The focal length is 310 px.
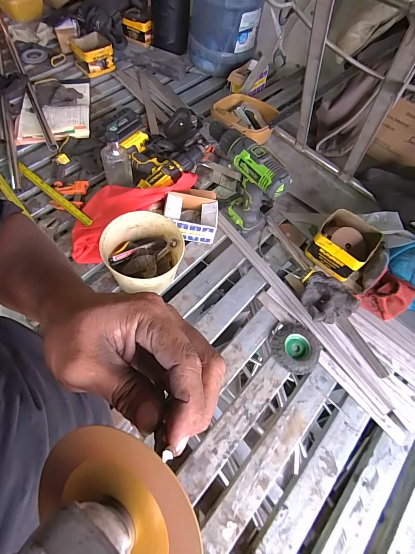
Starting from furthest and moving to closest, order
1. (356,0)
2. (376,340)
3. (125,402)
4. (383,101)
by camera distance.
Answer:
(356,0) → (376,340) → (383,101) → (125,402)

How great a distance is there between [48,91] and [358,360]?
114.3 cm

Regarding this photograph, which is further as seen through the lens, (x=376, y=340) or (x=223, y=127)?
(x=376, y=340)

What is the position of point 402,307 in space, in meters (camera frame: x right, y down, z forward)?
(0.408, 0.053, 0.692)

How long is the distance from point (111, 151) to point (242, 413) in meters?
0.64

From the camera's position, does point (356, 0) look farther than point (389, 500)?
Yes

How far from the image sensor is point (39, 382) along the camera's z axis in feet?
1.16

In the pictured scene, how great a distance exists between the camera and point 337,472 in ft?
1.98

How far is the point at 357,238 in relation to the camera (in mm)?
719

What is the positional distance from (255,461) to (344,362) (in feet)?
0.84

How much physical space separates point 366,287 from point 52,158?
0.87 meters

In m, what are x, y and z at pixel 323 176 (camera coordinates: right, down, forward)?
(0.335, -0.304, 0.877)

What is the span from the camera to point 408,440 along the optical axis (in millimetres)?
633

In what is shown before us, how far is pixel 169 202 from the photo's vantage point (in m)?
0.70

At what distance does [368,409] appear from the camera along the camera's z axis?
0.65 m

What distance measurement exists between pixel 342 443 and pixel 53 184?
85.0 centimetres

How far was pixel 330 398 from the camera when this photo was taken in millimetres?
650

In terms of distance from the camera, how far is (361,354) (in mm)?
684

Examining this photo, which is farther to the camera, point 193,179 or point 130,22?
point 130,22

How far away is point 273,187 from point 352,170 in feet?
1.16

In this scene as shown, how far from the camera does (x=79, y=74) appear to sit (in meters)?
0.98

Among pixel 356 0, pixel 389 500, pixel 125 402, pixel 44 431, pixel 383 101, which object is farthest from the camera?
pixel 356 0

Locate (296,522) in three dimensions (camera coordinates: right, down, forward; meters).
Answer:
(0.138, 0.381, 0.570)
